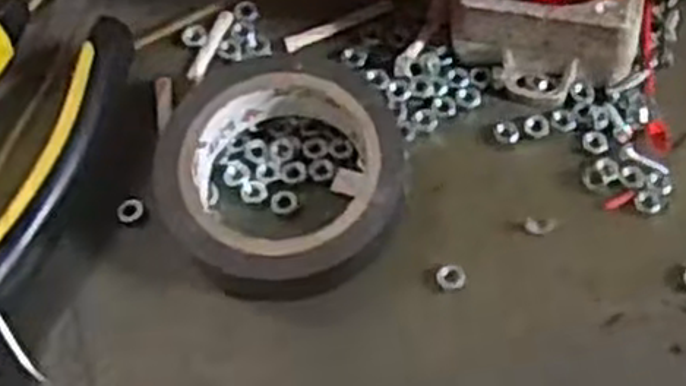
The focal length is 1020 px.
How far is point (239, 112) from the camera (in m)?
0.256
